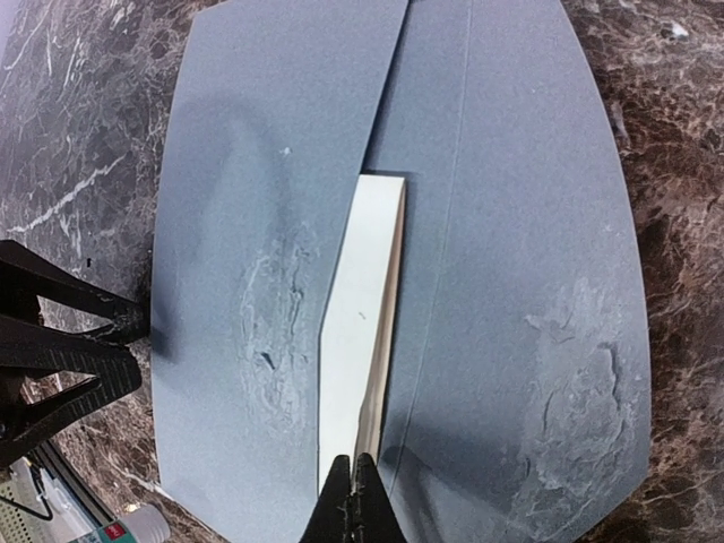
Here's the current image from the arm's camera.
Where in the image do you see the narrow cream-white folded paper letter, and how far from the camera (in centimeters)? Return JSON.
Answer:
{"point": [362, 318], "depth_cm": 9.6}
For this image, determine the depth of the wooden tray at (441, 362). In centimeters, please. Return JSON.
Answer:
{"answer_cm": null}
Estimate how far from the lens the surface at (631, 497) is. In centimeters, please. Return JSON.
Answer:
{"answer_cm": 6.8}
